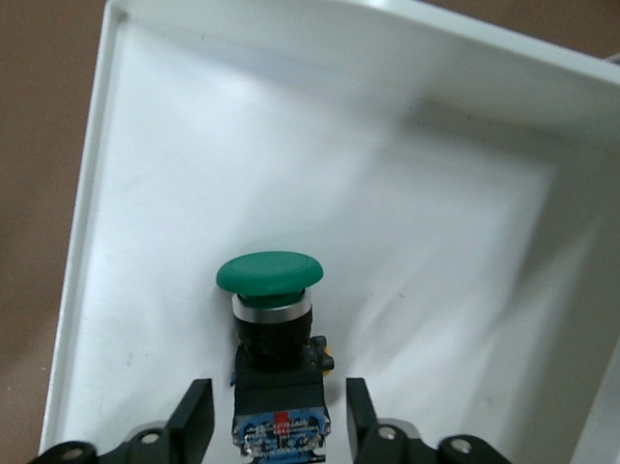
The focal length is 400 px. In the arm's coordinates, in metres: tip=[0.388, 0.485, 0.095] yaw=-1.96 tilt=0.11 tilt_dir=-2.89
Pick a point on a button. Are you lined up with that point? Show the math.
Button: at (270, 342)
Where the gripper would land: (277, 384)
Error right in the image: about -0.004 m
Error up in the image: about 0.017 m
Image right, in the arm's axes = (cos(yaw), sin(yaw)) = (cos(-1.96), sin(-1.96)) = (-0.379, -0.925)
Image up, in the arm's axes = (-sin(yaw), cos(yaw)) = (0.925, -0.379)
Move = error right * image right + error up * image up = -0.004 * (-0.379, -0.925) + 0.017 * (0.925, -0.379) = (0.017, -0.003) m
Target = tip + move = (0.388, 0.485) + (0.017, -0.003) = (0.405, 0.482) m
Distance to move = sqrt(0.017^2 + (-0.003)^2) = 0.017 m
Lined up (within 0.02 m)? 0.017 < 0.02, so yes
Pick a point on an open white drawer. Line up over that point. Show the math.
Open white drawer: at (86, 250)
Where the gripper would land: (277, 384)
Error right in the image: about -0.101 m
Error up in the image: about 0.049 m
Image right, in the arm's axes = (cos(yaw), sin(yaw)) = (cos(-1.96), sin(-1.96)) = (-0.379, -0.925)
Image up, in the arm's axes = (-sin(yaw), cos(yaw)) = (0.925, -0.379)
Move = error right * image right + error up * image up = -0.101 * (-0.379, -0.925) + 0.049 * (0.925, -0.379) = (0.084, 0.075) m
Target = tip + move = (0.388, 0.485) + (0.084, 0.075) = (0.472, 0.560) m
Distance to move = sqrt(0.084^2 + 0.075^2) = 0.113 m
Lined up before moving (within 0.02 m)? 0.113 >= 0.02, so no
